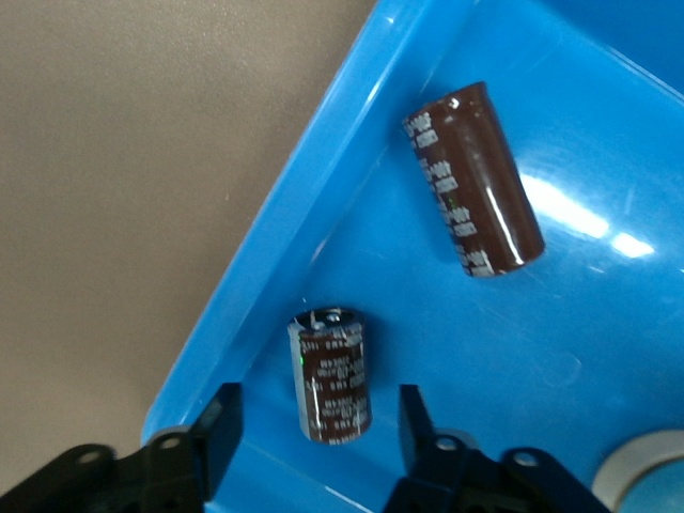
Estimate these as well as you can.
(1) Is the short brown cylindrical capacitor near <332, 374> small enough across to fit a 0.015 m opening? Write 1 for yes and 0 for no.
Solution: 0
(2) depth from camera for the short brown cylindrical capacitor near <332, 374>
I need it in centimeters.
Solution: 15.2 cm.
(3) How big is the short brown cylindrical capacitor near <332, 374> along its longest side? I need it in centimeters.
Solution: 5.2 cm.
